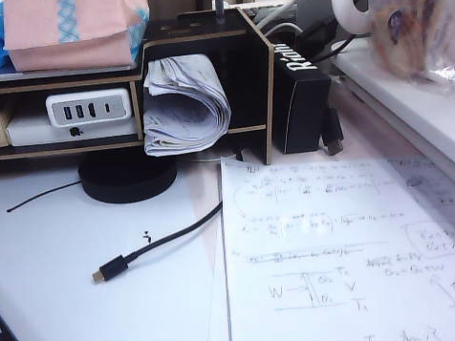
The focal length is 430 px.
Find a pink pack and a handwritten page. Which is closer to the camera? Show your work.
Pink pack: pixel (77, 15), depth ≈ 37.0 cm
Handwritten page: pixel (354, 273), depth ≈ 30.6 cm
Compare the depths: 30.6 < 37.0
Answer: handwritten page
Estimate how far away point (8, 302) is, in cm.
31.4
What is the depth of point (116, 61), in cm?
38.3
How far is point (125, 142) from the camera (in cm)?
42.6
